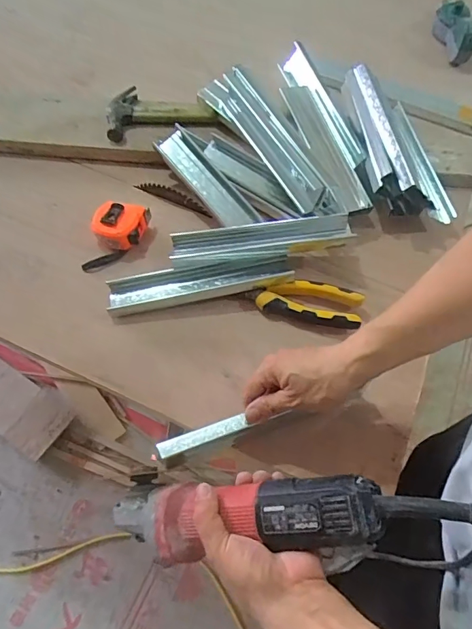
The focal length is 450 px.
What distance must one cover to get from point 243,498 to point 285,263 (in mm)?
319

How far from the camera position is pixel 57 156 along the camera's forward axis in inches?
26.90

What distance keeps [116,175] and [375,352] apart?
48.4 cm

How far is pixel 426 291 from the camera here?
1.235 feet

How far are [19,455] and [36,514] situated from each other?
0.16 metres

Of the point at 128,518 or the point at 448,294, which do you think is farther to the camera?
the point at 128,518

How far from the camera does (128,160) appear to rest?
0.68m

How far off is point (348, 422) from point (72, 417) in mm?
920

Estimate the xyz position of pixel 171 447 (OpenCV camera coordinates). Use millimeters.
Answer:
(-65, 132, 445)

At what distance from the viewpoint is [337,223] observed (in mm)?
591

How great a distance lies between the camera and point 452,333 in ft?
1.26

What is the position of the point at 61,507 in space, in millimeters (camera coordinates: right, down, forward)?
(-448, 497, 1149)

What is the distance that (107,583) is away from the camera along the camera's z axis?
42.57 inches

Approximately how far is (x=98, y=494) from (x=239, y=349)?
2.733 feet

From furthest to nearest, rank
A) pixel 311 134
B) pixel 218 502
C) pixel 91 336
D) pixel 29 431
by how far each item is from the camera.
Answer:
pixel 29 431 > pixel 311 134 > pixel 91 336 > pixel 218 502

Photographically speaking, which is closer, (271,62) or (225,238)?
(225,238)

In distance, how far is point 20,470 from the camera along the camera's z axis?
1.18 meters

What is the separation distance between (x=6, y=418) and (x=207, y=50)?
1.03 metres

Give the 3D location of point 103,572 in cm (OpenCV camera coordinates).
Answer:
(-32.4, 63.1, 109.1)

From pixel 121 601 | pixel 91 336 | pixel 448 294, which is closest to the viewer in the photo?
pixel 448 294

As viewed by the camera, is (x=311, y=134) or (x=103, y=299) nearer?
(x=103, y=299)

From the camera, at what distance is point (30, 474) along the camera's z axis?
1.17 m

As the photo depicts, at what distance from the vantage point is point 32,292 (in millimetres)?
572
